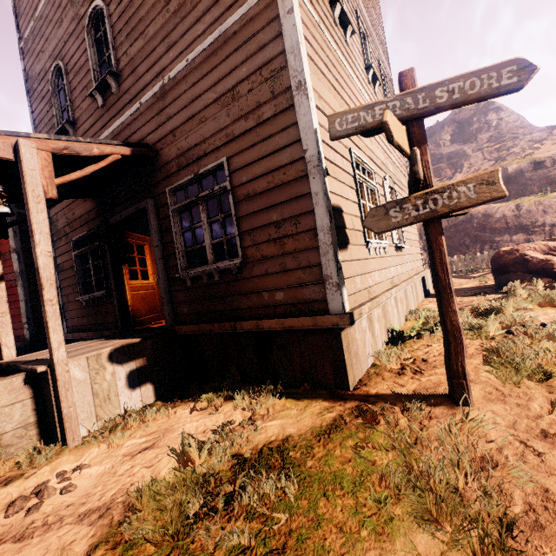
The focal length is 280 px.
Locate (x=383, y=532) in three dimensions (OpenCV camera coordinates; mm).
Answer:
(592, 1430, 1559)

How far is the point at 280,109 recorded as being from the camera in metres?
3.40

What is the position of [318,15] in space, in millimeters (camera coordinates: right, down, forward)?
(582, -3785, 4004)

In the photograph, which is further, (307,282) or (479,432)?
(307,282)

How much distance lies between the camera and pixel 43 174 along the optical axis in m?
3.41

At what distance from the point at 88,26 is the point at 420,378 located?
28.5ft

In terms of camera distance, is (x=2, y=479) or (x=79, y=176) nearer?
(x=2, y=479)

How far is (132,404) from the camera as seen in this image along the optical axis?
402cm

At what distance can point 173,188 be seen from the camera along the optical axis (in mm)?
4621

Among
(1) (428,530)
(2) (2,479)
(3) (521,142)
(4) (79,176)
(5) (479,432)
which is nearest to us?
(1) (428,530)

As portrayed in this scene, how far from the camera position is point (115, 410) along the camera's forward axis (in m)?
3.83

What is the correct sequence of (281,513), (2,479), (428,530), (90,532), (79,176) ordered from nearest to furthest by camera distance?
(428,530) < (281,513) < (90,532) < (2,479) < (79,176)

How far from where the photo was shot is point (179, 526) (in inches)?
70.9

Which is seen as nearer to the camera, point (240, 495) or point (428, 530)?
point (428, 530)

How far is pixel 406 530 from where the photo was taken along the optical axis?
1.54m

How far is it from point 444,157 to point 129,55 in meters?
39.9

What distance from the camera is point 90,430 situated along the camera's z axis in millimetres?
3561

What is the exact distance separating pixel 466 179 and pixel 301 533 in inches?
117

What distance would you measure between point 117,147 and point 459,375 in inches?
209

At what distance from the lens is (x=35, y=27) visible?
23.1 ft

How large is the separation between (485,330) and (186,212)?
209 inches

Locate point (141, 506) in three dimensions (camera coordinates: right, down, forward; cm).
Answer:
(-103, 172, 210)

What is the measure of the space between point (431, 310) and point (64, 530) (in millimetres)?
7477
